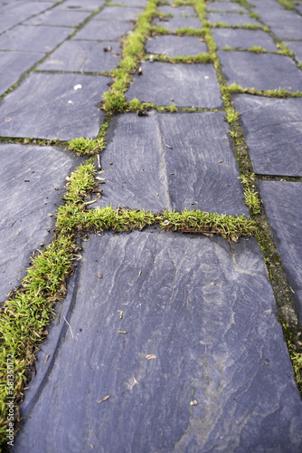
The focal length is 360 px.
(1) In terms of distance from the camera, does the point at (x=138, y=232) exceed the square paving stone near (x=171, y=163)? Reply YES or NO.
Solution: NO
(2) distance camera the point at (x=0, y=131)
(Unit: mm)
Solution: Roughly 878 mm from the viewpoint.
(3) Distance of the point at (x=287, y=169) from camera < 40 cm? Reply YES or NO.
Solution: NO
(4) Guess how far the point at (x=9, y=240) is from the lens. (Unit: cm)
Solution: Roughly 66.0 cm from the viewpoint.
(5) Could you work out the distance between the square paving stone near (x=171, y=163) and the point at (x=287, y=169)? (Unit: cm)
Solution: Close to 25.1 cm.
